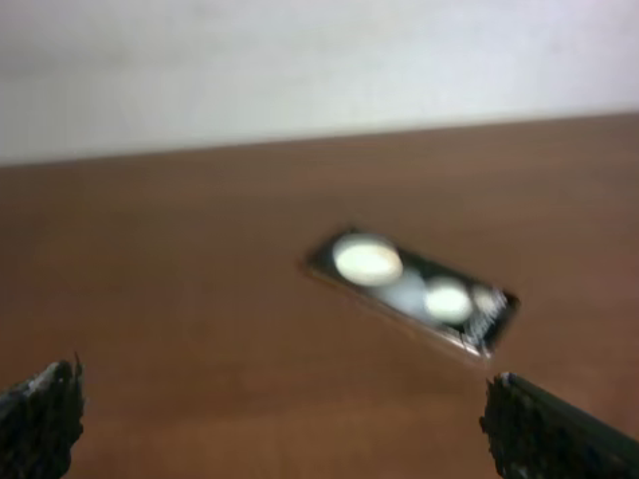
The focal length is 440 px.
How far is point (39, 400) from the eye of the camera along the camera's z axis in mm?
82

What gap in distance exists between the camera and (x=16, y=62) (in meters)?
0.50

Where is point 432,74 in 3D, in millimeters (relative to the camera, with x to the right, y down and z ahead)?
(150, -219, 588)

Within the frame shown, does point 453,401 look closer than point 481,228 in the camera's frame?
Yes

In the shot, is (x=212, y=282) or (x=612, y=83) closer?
(x=212, y=282)

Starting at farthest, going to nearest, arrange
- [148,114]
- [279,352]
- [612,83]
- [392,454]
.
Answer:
[612,83] → [148,114] → [279,352] → [392,454]

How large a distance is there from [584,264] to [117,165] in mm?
535

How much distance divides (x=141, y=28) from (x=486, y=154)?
448 mm

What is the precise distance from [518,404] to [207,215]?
1.327 ft

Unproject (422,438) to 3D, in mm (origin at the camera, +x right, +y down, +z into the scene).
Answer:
(59, 116, 256)

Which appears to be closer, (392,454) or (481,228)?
(392,454)

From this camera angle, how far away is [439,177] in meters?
0.52

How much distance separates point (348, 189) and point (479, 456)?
310 mm

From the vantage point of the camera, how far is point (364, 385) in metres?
0.29

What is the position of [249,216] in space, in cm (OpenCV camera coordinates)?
(-7.4, -2.4, 45.2)

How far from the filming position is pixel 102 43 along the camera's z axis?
1.660 ft

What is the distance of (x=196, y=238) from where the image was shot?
0.42 m

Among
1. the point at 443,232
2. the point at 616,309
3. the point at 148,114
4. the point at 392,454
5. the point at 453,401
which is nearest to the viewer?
the point at 392,454

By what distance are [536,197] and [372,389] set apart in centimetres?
30.7

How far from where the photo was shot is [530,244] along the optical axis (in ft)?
1.33

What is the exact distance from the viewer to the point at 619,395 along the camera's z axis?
0.28m

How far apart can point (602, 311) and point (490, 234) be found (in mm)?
114

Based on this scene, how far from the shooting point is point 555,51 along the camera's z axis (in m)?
0.59
